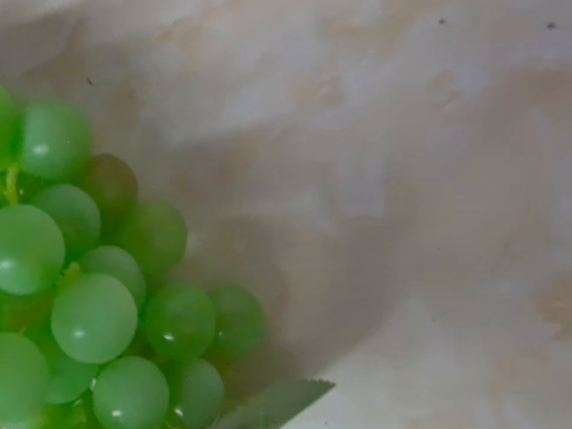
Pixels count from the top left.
How much distance lies between the spot at pixel x=51, y=274 and the spot at pixel x=399, y=191, point to point? (in centimetres) Reply in plain English. The spot at pixel x=399, y=191 lies at a distance from the spot at pixel x=51, y=274 of about 9.3 cm.
Could you estimate how far the spot at pixel x=460, y=278 is from the camera? (in centimetres) Reply in plain English. Seen from the camera, the spot at pixel x=460, y=278 lies at a depth of 16.3 cm.
hey which is further back, the spot at pixel x=517, y=395 or the spot at pixel x=123, y=296
Reply in plain English. Of the spot at pixel x=517, y=395 and the spot at pixel x=123, y=296, the one with the larger depth is the spot at pixel x=517, y=395.
